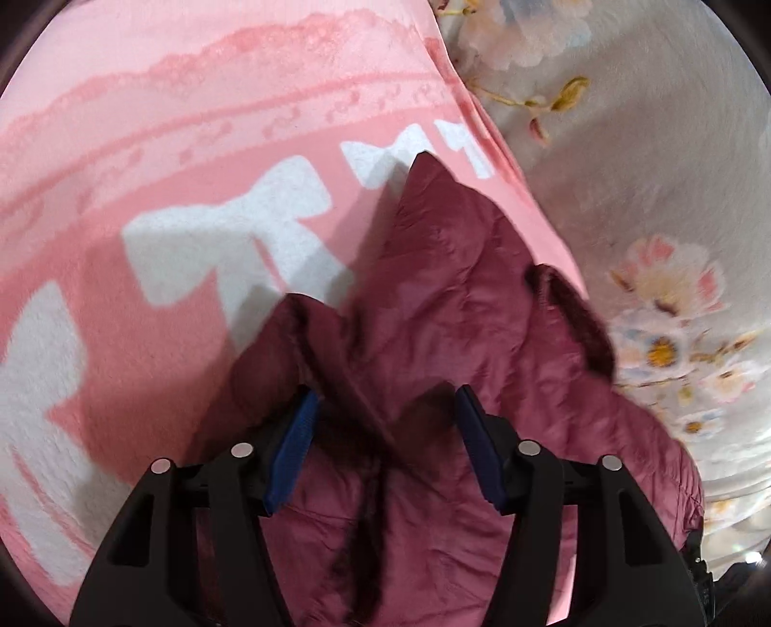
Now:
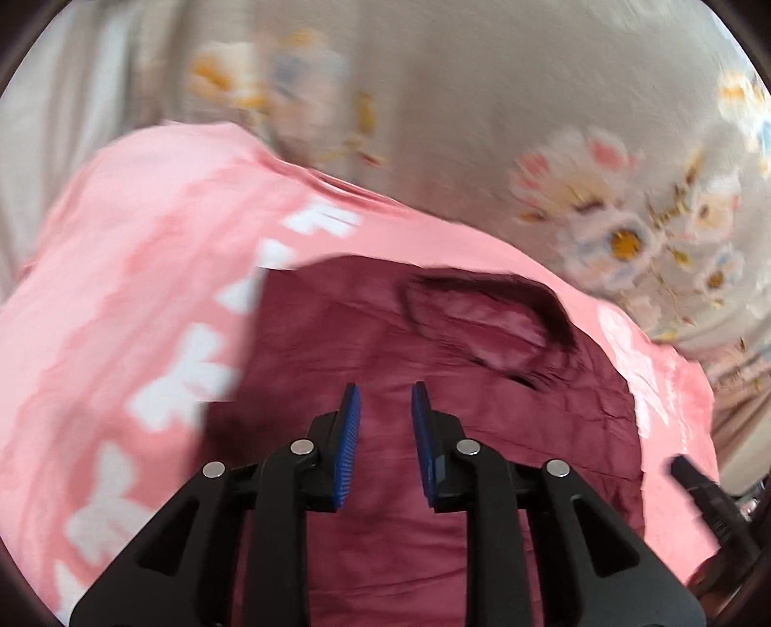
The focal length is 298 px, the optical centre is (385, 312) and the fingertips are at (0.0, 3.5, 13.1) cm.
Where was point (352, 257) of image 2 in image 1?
[495, 207]
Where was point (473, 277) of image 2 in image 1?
[580, 305]
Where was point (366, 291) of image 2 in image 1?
[501, 253]
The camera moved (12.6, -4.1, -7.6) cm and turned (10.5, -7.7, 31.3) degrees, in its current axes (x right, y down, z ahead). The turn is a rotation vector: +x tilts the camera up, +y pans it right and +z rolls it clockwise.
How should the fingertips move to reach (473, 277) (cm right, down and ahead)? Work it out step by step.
Same point in image 1: (580, 305)
Lens distortion: too large to triangulate
Estimated depth ~ 33.4 cm
Right of the camera ~ 10.3 cm
Down from the camera ~ -4.1 cm
Offset = (right, down, depth) - fingertips = (10.3, -4.1, 33.4) - (0.0, 3.5, 13.1) = (10.3, -7.6, 20.3) cm
Is that point where the fingertips would close? no
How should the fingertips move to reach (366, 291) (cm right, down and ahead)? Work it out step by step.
Same point in image 1: (501, 253)
Lens distortion: small
Corrected for the turn = (501, 253) rotated by (-10.5, 7.7, -31.3) degrees = (507, 241)
Disparity in x = 507 - 366 = 141 px
Pixels from centre = 507 - 385 = 122 px
Depth = (focal length * move right - pixels from centre * move ahead) / disparity = (298 * 12.6 - 122 * (-7.6)) / 141 = (3754.8 - (-927.2)) / 141 = 4682 / 141 = 33.2 cm
Right of the camera = (x - centre x) * depth / focal length = (366 - 385) * 33.2 / 298 = -2.1 cm
Down from the camera = (y - centre y) * depth / focal length = (291 - 312) * 33.2 / 298 = -2.3 cm
Offset = (right, down, depth) - fingertips = (-2.1, -2.3, 33.2) - (0.0, 3.5, 13.1) = (-2.1, -5.8, 20.1) cm
Is that point where the fingertips would close? no
